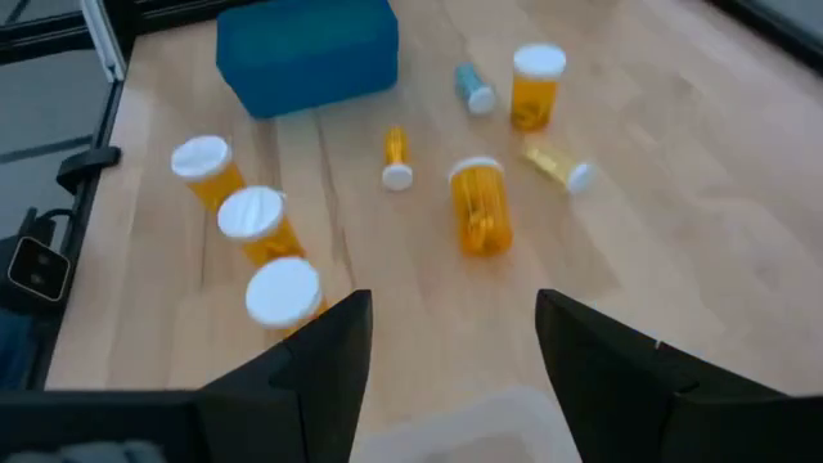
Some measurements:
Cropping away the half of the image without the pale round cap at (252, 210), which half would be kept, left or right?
Left

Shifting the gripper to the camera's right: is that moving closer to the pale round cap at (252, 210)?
No

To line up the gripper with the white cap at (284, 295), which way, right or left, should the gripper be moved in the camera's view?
Left

